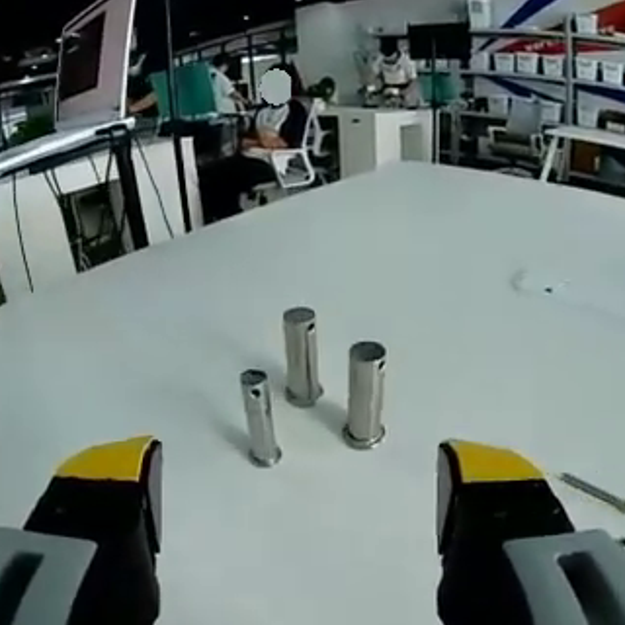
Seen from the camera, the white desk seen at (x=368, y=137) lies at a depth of 3.24 m.
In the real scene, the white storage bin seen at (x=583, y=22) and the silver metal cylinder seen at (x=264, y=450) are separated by 5.29 m, point to point.
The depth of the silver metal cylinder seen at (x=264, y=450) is 0.21 m.
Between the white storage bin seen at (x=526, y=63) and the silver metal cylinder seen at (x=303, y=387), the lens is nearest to the silver metal cylinder.
